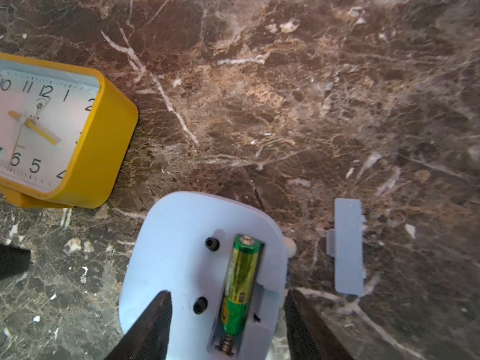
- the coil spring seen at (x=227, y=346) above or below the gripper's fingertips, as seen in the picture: below
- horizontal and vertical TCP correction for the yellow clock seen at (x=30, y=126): left 15.9 centimetres and up 5.1 centimetres
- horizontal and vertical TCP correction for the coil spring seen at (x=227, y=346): left 0.0 centimetres and down 2.3 centimetres
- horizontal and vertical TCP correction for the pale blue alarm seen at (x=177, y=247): left 2.7 centimetres and up 0.9 centimetres
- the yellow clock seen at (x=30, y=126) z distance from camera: 16.5 centimetres
